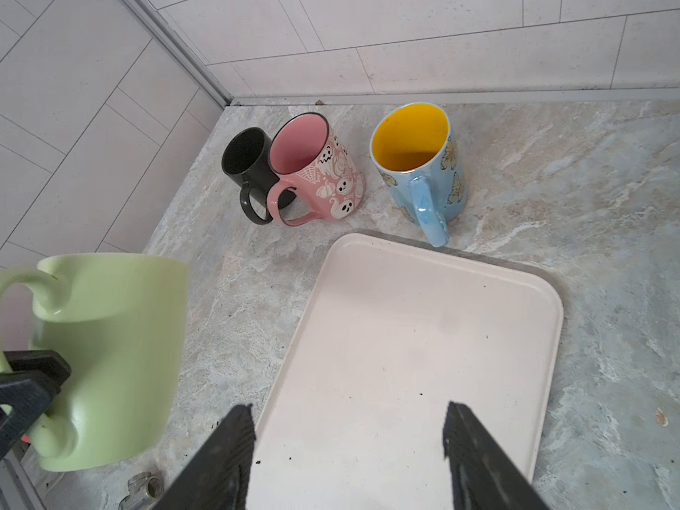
- From this vantage point, how far off is the blue mug seen at (413, 145)?
- 393 mm
- Q: how far are the fingertips from the pink mug seen at (315, 178)?
- 333 mm
- Distance, please: fingertips to the light green mug seen at (108, 301).
- 152 mm
- If I wanted my jaws lined up with the blue mug seen at (413, 145), how far would I slide sideways?
- Right: 81 mm
